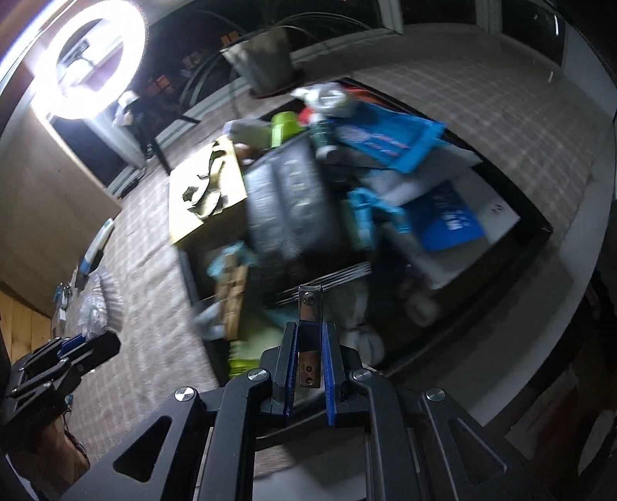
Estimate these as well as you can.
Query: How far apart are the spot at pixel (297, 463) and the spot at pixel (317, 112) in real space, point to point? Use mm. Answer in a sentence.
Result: The Euclidean distance from the spot at pixel (297, 463) to the spot at pixel (317, 112) measures 329 millimetres.
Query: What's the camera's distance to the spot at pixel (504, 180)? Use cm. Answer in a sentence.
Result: The depth of the spot at pixel (504, 180) is 16 centimetres.
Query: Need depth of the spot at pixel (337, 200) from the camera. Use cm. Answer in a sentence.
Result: The spot at pixel (337, 200) lies at roughly 16 centimetres from the camera.
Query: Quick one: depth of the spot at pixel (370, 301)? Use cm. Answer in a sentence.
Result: From where the picture was taken, the spot at pixel (370, 301) is about 16 centimetres away.
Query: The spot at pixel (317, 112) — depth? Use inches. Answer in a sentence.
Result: The spot at pixel (317, 112) sits 8 inches from the camera.
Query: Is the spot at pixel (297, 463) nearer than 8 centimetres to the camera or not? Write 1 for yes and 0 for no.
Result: 0
